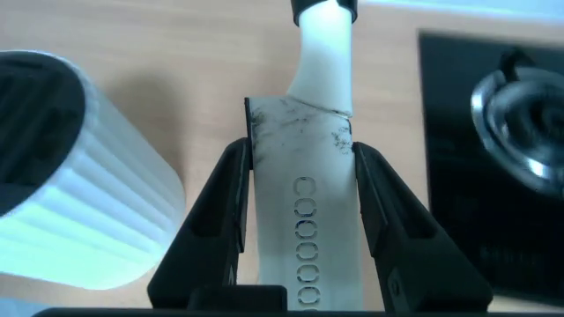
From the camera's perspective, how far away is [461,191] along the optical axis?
36.8cm

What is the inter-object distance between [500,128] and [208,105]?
41.8 centimetres

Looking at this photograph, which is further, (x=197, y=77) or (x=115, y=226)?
(x=197, y=77)

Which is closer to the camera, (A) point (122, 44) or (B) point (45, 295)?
(B) point (45, 295)

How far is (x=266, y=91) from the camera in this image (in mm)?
455

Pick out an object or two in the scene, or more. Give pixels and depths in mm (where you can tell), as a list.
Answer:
- perforated blade [304, 176]
- black cooktop [476, 176]: 374 mm

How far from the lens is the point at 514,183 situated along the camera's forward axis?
367 millimetres

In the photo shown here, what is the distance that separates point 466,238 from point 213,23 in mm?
514

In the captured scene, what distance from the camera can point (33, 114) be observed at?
0.200m

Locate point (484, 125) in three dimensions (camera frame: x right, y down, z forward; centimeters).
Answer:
(28.1, -4.3, 40.0)

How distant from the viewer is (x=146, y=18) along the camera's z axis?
543 millimetres

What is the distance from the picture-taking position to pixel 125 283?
1.047 ft

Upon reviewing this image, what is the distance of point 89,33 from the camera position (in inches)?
21.05

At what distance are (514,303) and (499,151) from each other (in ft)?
0.608

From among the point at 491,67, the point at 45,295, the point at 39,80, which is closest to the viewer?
the point at 39,80

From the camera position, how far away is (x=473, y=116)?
407 millimetres

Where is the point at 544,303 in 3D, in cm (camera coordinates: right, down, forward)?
(28.8, 16.1, 31.8)

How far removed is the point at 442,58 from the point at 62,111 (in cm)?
48.6
